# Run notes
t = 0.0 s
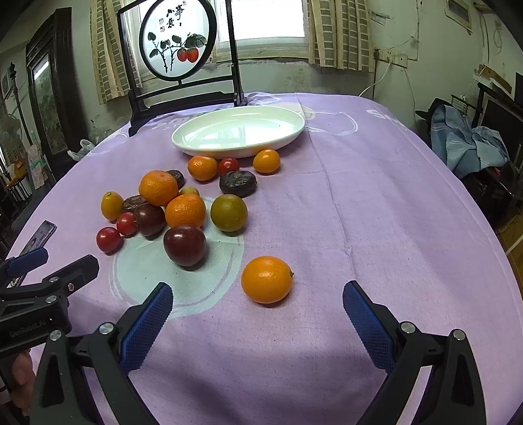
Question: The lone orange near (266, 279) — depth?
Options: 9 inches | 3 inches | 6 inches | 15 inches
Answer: 6 inches

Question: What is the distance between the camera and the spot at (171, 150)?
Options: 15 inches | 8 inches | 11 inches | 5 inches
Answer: 15 inches

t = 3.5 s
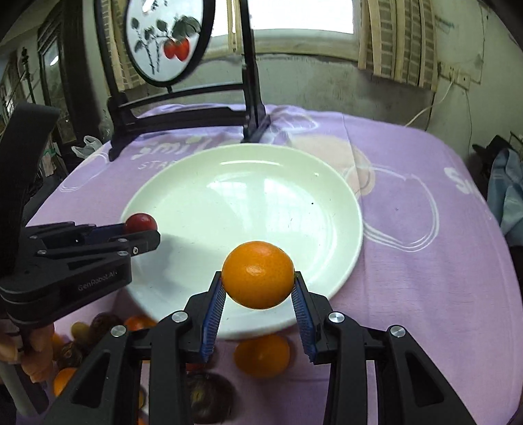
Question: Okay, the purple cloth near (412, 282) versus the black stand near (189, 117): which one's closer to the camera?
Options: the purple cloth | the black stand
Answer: the purple cloth

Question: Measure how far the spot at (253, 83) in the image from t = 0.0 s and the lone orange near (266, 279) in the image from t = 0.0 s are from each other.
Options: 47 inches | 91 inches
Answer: 47 inches

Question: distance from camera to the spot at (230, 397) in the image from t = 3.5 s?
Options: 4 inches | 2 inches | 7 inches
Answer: 4 inches

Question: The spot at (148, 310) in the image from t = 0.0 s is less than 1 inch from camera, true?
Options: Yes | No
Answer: No

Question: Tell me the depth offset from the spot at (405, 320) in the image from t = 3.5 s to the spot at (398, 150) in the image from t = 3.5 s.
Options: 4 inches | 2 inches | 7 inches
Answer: 7 inches

